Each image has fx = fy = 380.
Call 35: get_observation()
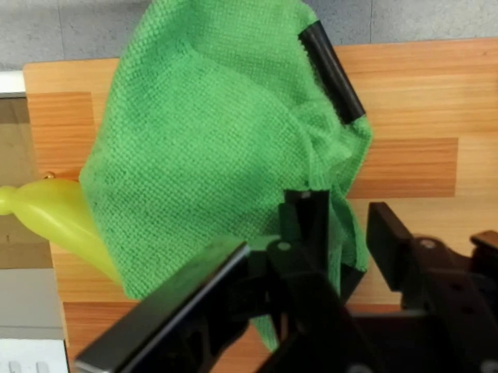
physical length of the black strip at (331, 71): 4.8 centimetres
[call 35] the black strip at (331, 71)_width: 1.1 centimetres
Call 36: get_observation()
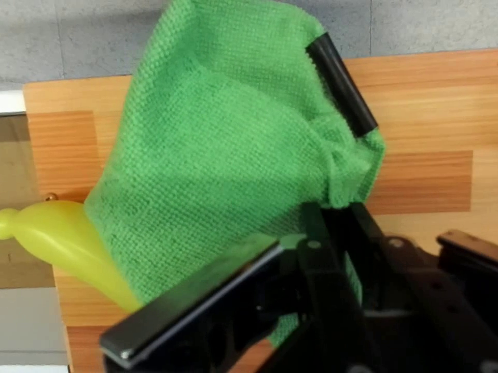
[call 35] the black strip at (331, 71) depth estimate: 17.2 centimetres
